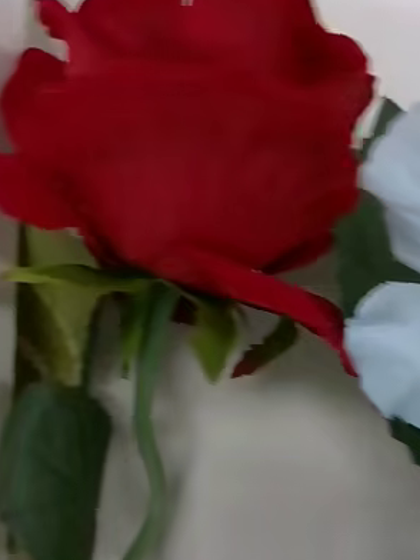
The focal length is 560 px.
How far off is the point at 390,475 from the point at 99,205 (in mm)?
111

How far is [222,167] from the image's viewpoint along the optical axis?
0.10 metres

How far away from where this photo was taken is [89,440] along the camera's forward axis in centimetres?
14.1

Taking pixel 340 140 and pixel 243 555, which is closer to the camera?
pixel 340 140

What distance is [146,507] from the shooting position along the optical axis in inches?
6.32

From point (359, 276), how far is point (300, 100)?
43 millimetres

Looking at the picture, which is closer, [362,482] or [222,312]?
[222,312]

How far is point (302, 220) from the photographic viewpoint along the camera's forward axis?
106 mm

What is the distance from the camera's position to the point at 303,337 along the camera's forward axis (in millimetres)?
157

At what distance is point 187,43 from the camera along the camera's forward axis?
9.7 cm

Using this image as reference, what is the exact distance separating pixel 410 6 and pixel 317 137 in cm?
8.4

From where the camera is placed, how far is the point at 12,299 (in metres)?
0.14

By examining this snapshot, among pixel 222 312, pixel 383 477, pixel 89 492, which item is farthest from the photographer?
pixel 383 477

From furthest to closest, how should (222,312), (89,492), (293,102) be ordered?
1. (89,492)
2. (222,312)
3. (293,102)

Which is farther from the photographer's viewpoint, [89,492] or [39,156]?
[89,492]

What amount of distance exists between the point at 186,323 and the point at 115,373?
26 millimetres

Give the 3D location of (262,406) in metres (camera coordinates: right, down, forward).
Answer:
(0.014, 0.035, 0.158)

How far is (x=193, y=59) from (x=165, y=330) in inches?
3.20

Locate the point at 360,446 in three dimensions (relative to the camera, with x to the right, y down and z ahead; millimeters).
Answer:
(41, 45, 158)

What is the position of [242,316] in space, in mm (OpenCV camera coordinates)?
(9, 10, 158)

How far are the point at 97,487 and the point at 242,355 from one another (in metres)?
0.05

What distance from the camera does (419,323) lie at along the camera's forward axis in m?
0.10

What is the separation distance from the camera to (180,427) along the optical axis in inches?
6.27
